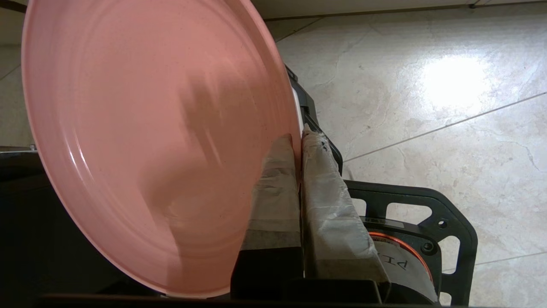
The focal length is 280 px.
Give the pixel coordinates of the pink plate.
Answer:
[141,128]

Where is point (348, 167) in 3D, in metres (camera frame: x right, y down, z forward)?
(0.176, 0.031, 0.664)

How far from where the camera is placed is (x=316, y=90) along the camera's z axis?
2.111 ft

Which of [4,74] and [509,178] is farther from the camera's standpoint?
[4,74]

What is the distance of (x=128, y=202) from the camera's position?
8.62 inches

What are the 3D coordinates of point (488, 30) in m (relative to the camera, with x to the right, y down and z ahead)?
(0.408, -0.238, 0.519)

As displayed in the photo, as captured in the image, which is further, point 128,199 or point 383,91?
point 383,91

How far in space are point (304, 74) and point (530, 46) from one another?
430 mm

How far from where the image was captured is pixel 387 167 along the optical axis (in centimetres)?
63.2

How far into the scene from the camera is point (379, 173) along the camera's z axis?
64.1cm

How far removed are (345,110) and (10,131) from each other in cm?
126.9

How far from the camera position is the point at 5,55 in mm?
976

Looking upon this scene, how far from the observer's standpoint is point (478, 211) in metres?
0.59

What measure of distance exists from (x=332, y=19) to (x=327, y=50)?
2.51 inches

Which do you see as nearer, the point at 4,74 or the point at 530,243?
the point at 530,243

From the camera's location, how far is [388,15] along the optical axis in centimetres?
56.2

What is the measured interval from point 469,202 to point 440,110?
0.698ft

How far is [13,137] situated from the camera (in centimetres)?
106.0
